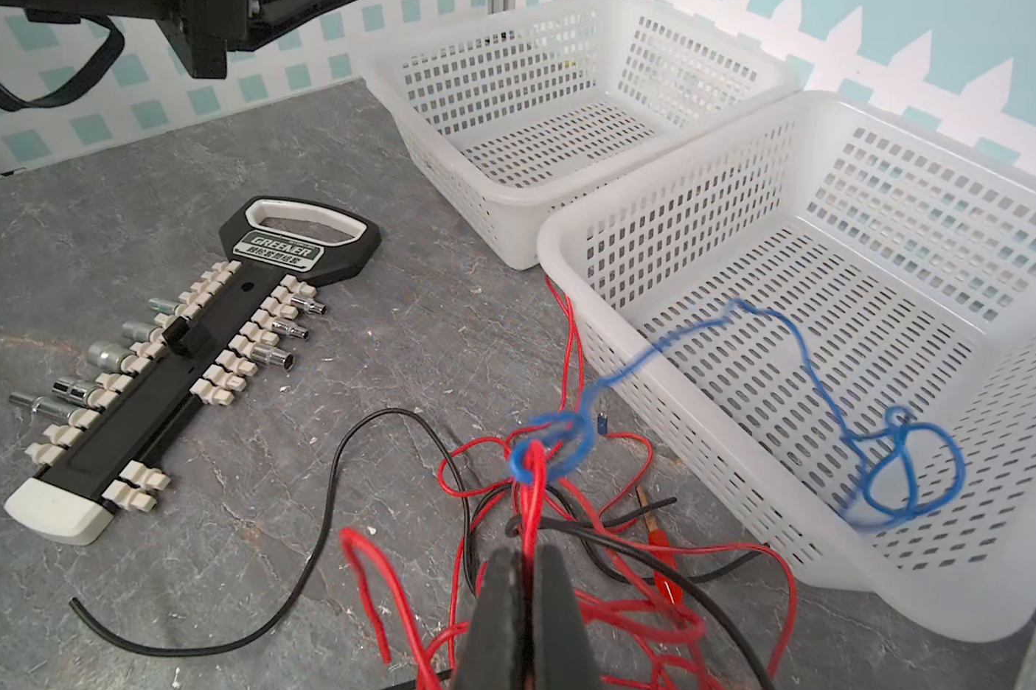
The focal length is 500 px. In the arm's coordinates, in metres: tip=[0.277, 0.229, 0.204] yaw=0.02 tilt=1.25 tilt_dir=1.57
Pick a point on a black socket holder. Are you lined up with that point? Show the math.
Black socket holder: at (169, 370)
Going straight down, the gripper lands at: (522, 584)
Error right in the image: about -0.226 m
Error up in the image: about 0.177 m
Image right, in the arm's axes = (cos(yaw), sin(yaw)) = (cos(0.02), sin(0.02)) = (1.000, 0.020)
Image up, in the arm's axes = (-sin(yaw), cos(yaw)) = (-0.020, 1.000)
Move = error right * image right + error up * image up = -0.226 * (1.000, 0.020) + 0.177 * (-0.020, 1.000) = (-0.230, 0.172) m
Goal = tip + move = (0.277, 0.229) + (-0.230, 0.172) = (0.047, 0.401) m
Length of the move = sqrt((-0.230)^2 + 0.172^2) = 0.287 m
Lined up (within 0.02 m)? 0.287 >= 0.02, so no
